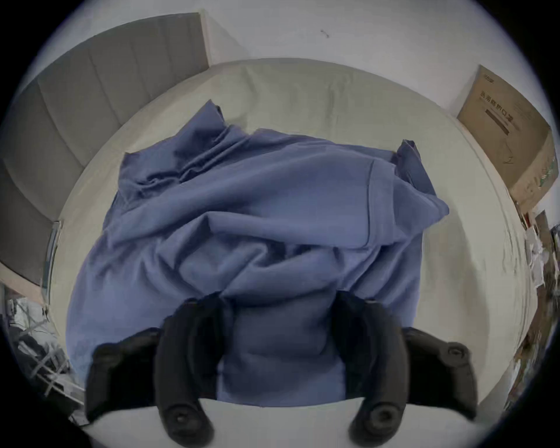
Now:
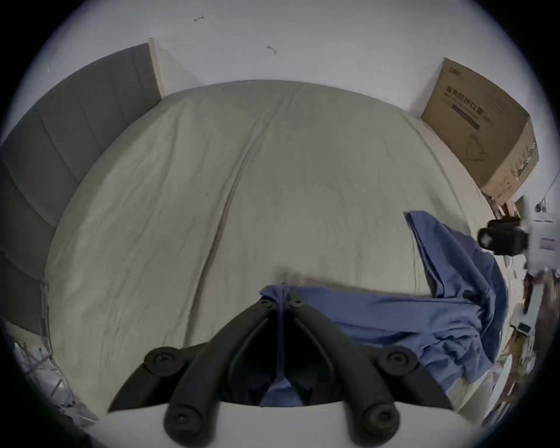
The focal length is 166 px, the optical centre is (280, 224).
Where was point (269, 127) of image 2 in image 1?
[346, 93]
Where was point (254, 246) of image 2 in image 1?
hidden
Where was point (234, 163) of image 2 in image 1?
[329, 109]
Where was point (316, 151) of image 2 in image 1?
[393, 119]
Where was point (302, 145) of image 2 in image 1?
[381, 111]
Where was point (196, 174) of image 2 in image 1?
[291, 109]
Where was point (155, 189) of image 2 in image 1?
[242, 115]
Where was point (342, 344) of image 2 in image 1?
on the gripper
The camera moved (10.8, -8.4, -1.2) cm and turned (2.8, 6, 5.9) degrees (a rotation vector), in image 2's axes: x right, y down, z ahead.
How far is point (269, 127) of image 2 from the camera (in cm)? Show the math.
Match in image 1: (346, 93)
Lens distortion: too large to triangulate
Depth by eye ~ 30.9 cm
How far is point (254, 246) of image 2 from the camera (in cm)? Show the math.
Match in image 1: hidden, so can't triangulate
Depth by eye ~ 17.7 cm
